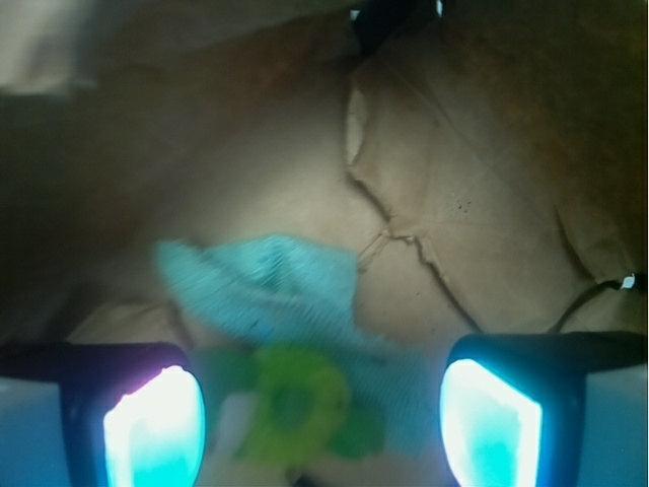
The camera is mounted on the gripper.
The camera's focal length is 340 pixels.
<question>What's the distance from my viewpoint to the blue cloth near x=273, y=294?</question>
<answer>approx. 11.9 cm</answer>
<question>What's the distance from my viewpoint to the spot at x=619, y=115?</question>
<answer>approx. 10.0 cm</answer>
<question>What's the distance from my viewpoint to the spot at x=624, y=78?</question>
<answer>approx. 8.9 cm</answer>
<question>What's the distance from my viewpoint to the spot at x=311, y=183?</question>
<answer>approx. 14.1 cm</answer>
